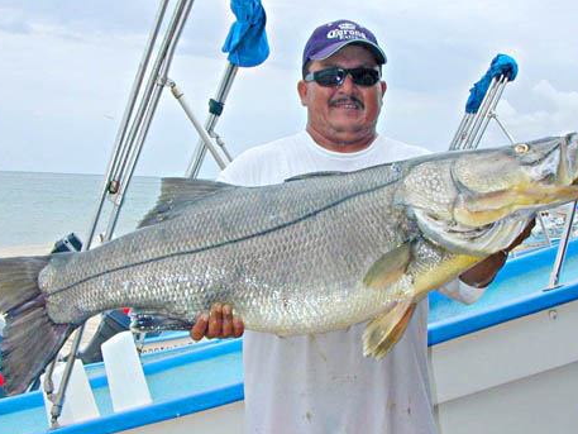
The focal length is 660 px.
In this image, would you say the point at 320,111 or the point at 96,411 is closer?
the point at 320,111

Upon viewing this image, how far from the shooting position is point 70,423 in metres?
3.47

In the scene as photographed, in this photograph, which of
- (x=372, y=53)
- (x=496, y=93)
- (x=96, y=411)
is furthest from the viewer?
(x=496, y=93)

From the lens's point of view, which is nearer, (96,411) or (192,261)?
(192,261)

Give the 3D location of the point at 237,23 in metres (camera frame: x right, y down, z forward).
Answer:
(-0.36, -1.35, 4.66)

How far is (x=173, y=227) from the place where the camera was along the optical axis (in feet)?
7.94

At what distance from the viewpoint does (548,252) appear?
560 cm

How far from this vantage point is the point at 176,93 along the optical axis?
4014 millimetres

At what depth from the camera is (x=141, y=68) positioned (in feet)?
11.9

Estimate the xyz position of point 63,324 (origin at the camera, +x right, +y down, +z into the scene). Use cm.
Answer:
(-84, 40, 247)

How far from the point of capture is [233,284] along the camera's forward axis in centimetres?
232

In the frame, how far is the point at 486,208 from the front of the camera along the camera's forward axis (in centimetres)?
205

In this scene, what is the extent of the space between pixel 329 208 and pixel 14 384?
131 centimetres

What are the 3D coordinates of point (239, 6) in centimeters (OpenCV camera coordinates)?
(-33, -139, 442)

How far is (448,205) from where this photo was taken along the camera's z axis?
2113 millimetres

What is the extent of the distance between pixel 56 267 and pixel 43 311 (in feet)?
0.56

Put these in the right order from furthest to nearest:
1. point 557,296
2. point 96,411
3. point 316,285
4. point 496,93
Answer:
point 496,93 → point 96,411 → point 557,296 → point 316,285

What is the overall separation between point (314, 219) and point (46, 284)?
1.06 metres

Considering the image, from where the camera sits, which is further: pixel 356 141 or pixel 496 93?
pixel 496 93

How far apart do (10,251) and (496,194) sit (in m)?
27.0

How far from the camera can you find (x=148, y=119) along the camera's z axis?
3685 mm

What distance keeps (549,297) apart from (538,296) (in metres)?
0.05

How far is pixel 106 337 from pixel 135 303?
145 inches
